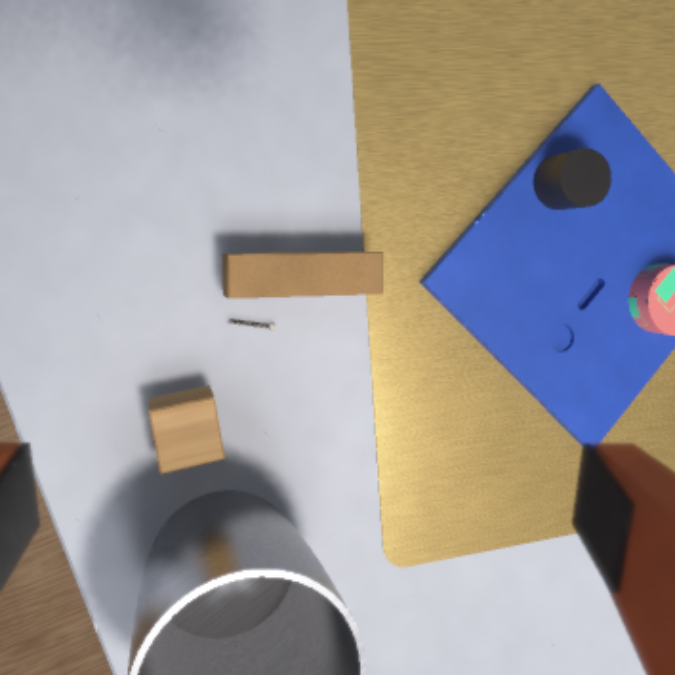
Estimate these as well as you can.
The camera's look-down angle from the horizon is 74 deg.
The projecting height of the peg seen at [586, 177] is 1.1 in.
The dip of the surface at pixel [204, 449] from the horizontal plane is 0 deg.
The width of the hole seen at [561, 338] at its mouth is 0.7 in.
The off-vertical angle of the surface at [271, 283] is 90 deg.
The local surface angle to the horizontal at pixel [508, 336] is 0 deg.
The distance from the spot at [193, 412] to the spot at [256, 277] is 3.0 in.
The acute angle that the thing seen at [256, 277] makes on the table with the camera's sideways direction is 1 deg.
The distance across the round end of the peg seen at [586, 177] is 1.3 in.
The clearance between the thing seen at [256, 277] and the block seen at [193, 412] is 2.0 in.
